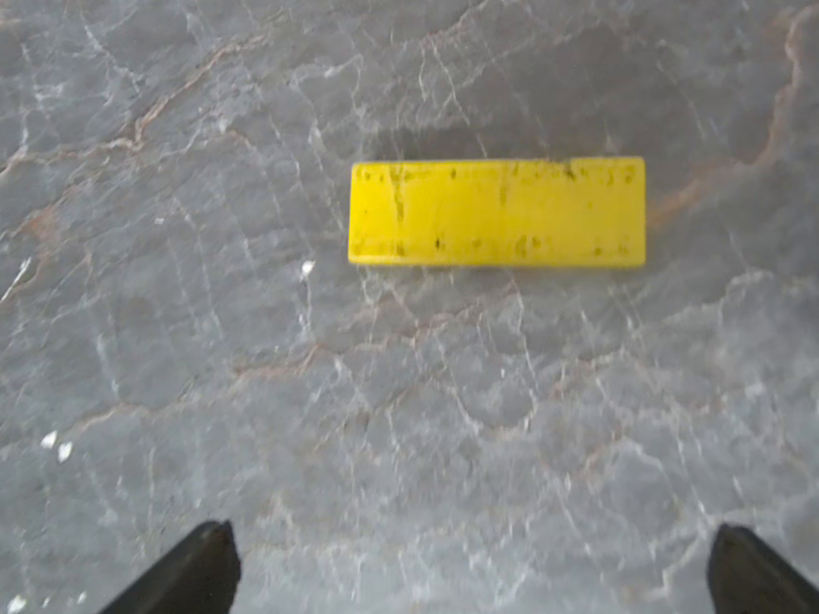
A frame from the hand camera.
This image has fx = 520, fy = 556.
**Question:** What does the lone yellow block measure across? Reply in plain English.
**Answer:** 3.0cm, roughly.

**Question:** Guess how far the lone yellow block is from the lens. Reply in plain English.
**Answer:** I'd say 15.6cm.

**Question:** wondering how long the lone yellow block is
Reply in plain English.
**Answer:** It's about 9.0cm long.

